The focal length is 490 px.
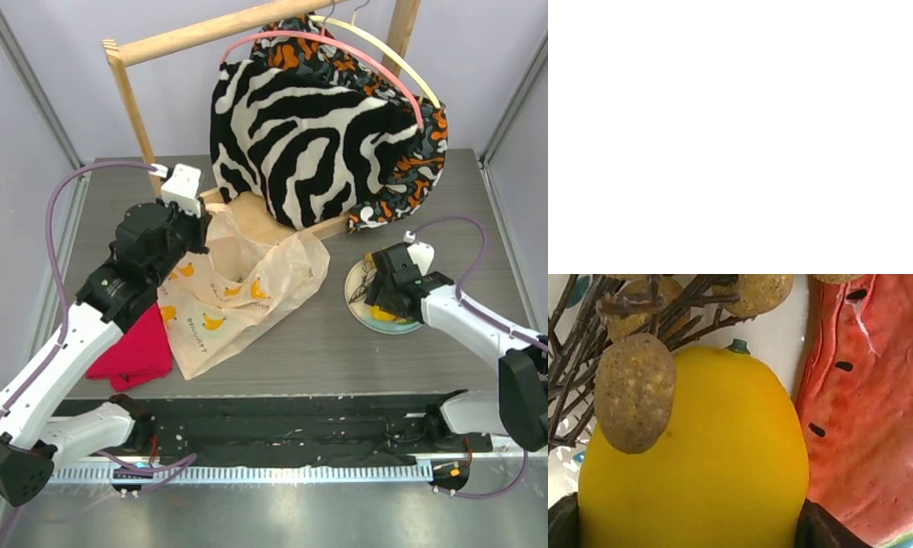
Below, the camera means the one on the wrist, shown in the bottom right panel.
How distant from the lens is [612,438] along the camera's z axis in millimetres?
91

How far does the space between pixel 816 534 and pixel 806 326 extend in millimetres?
72

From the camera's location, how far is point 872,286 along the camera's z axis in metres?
0.143

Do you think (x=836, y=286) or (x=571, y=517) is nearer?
(x=571, y=517)

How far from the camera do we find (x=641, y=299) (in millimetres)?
96

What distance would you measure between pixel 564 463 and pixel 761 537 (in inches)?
3.52

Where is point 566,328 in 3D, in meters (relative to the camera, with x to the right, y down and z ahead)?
(-0.055, -0.028, 0.165)

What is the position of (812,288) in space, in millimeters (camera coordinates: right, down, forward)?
(26, -39, 161)

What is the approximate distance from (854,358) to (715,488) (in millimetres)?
64

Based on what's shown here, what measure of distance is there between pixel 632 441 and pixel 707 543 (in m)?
0.037

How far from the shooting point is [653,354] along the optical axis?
0.292ft

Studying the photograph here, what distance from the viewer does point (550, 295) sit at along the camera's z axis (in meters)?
0.166

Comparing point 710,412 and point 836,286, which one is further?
point 836,286

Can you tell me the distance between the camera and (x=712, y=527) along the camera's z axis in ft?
0.370

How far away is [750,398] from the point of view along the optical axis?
124mm

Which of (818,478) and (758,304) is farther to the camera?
(818,478)

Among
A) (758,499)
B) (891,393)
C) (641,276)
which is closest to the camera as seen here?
(641,276)

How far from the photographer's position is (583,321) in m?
0.138

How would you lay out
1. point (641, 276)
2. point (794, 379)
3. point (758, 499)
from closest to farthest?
point (641, 276)
point (758, 499)
point (794, 379)

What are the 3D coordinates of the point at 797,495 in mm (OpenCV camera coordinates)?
(17, 22, 126)

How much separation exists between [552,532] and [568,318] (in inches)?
3.26

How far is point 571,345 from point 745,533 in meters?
0.073

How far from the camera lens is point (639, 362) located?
88mm
